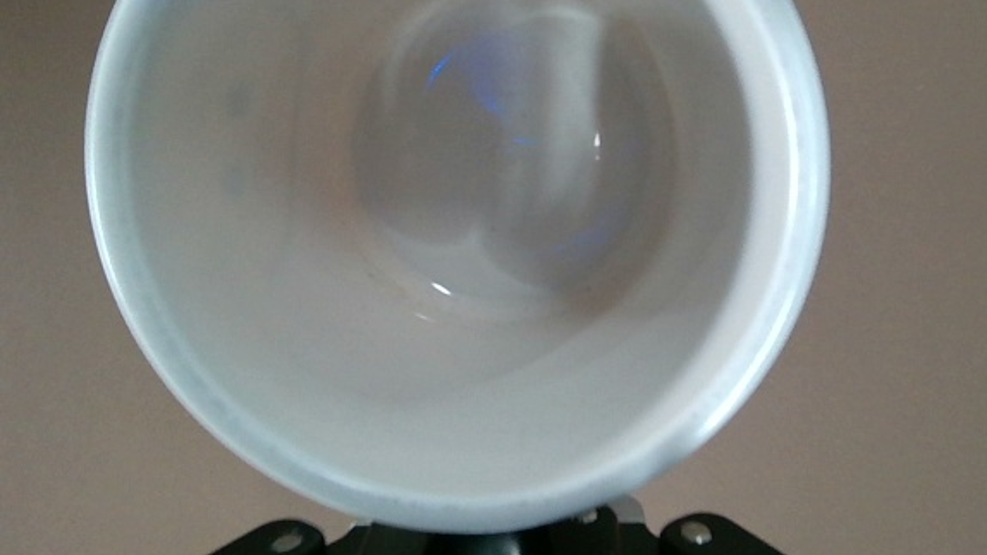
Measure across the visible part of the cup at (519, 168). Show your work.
Physical size ≈ 9.5 cm
Endpoints: (88, 168), (827, 168)
Size in pixels = 827 - 88 = 739 px
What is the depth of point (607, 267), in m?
0.17
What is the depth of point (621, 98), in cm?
16.9
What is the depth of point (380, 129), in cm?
16.6
